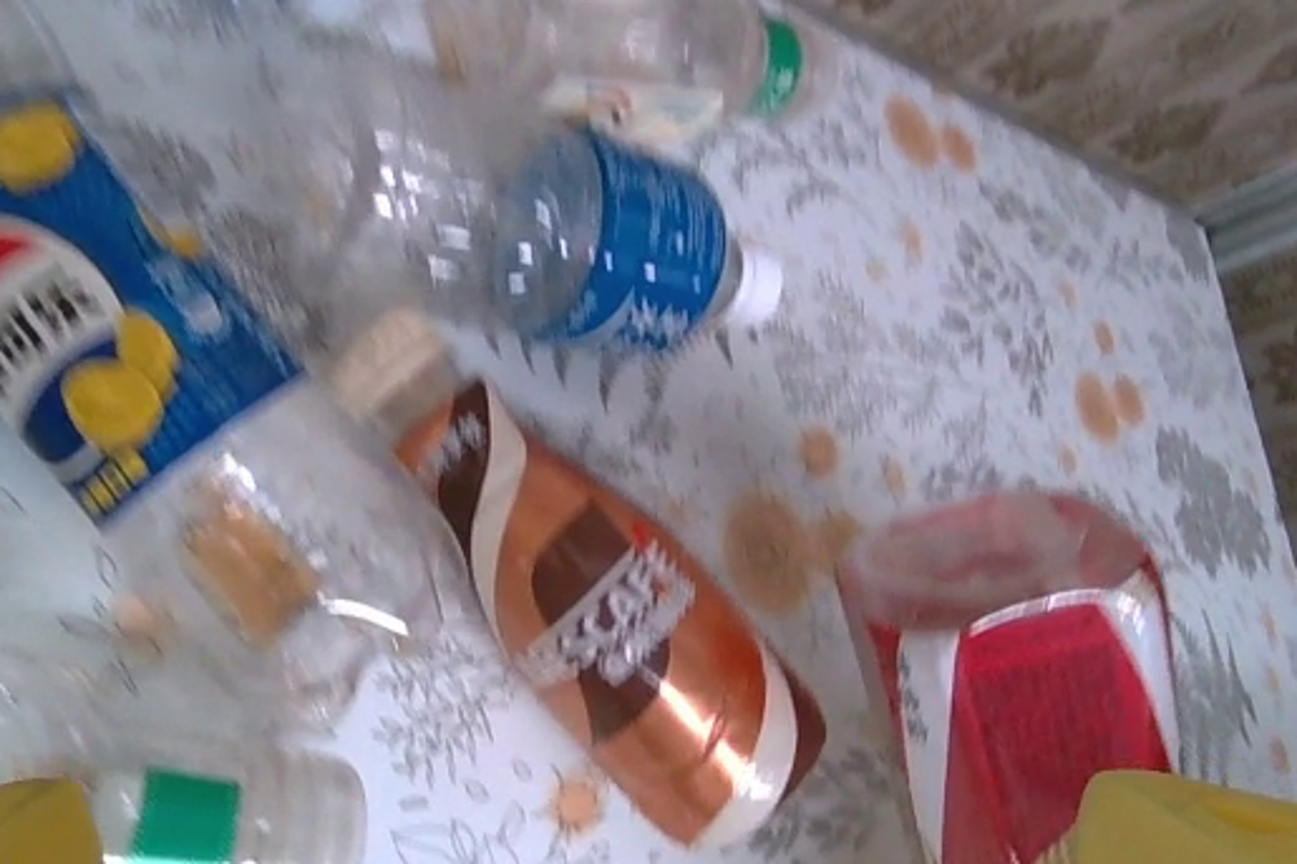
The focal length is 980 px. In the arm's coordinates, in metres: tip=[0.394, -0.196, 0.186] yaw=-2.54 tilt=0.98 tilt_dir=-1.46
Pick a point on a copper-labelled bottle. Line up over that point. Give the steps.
Copper-labelled bottle: pixel (620, 651)
Spot straight below the gripper: (220, 836)
Offset right in the picture ≈ 0.091 m
Offset up in the picture ≈ 0.043 m
Picture right, in the arm's axes = (cos(yaw), sin(yaw)) = (cos(-2.54), sin(-2.54)) = (-0.824, -0.566)
Picture up, in the arm's axes = (-sin(yaw), cos(yaw)) = (0.566, -0.824)
Move = offset right × picture right + offset up × picture up = 0.091 × (-0.824, -0.566) + 0.043 × (0.566, -0.824) = (-0.051, -0.087) m
New position = tip + move = (0.394, -0.196) + (-0.051, -0.087) = (0.343, -0.283) m
Distance to move = √((-0.051)² + (-0.087)²) = 0.101 m
Already lined up (within 0.02 m)? 0.101 ≥ 0.02, so no
